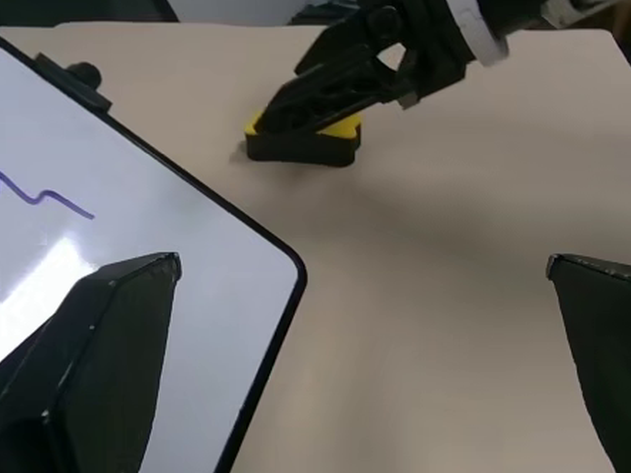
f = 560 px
[request] Report the depth value at point x=218, y=436. Report lengths in metres. Roughly is fine.
[reply] 0.18
[request] Report the depth value at point x=130, y=413. Report lengths in metres. Roughly is fine.
[reply] 0.08
[request] Report the depth value at point x=497, y=17. Report lengths in metres. Roughly is fine.
[reply] 0.23
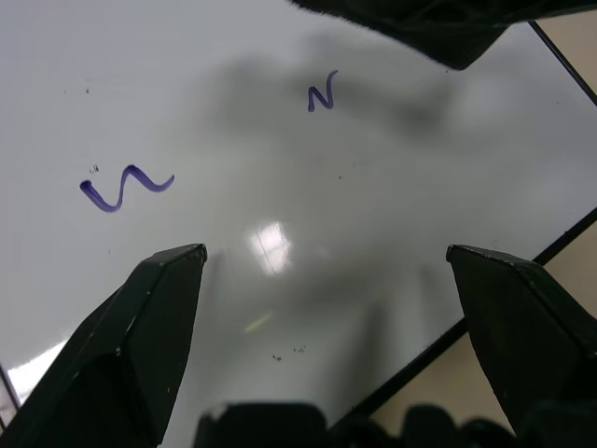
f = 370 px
[request] Report the depth value at point x=361, y=183. Report lengths in metres. Roughly is fine.
[reply] 0.14
[request] Report the depth value at point x=334, y=115. Report lengths in metres. Roughly is fine.
[reply] 0.15
[request] Report the depth value at point x=84, y=162. Report lengths in metres. Roughly is fine.
[reply] 0.13
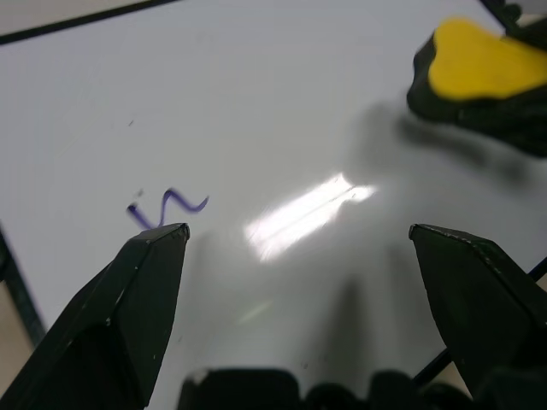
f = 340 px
[request] Report the depth value at point x=463, y=86. Report lengths in metres. Roughly is fine.
[reply] 0.12
[request] Report the depth value at point x=361, y=236. Report lengths in metres. Roughly is fine.
[reply] 0.14
[request] Report the depth value at point x=428, y=49. Report lengths in metres. Roughly is fine.
[reply] 0.13
